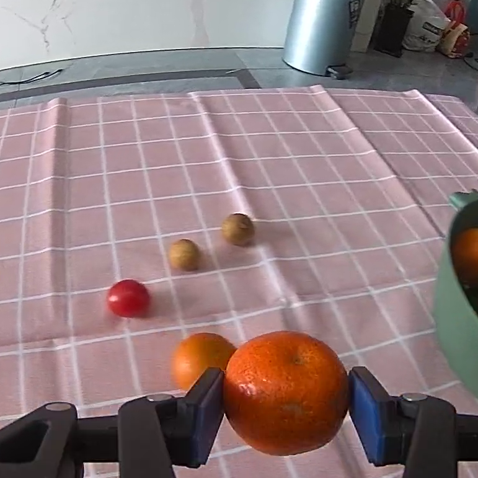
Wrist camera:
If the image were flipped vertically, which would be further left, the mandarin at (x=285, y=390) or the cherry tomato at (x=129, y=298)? the cherry tomato
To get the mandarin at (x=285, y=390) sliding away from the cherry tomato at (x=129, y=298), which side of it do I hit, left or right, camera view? left
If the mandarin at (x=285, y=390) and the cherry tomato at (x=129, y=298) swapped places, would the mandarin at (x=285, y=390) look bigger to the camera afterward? no
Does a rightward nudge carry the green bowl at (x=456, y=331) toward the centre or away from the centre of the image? away from the centre
